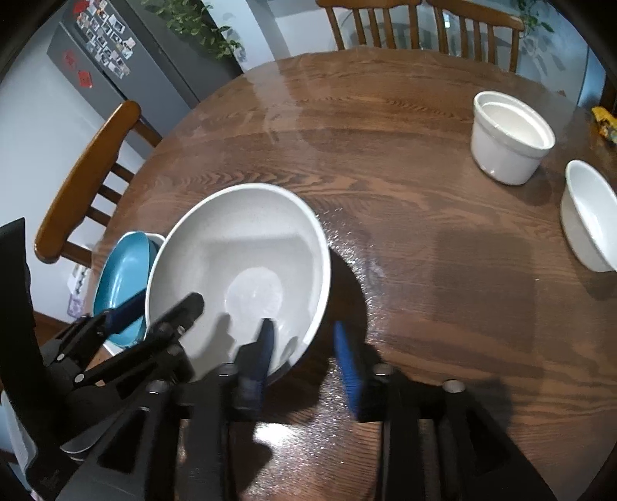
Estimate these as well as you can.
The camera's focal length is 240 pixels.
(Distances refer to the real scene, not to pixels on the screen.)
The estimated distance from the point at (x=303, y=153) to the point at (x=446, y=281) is 19.4 centimetres.
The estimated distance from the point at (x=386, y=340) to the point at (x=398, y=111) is 26.1 centimetres.
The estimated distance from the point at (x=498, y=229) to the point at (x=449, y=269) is 6.4 centimetres.
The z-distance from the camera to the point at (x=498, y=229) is 15.0 centimetres.
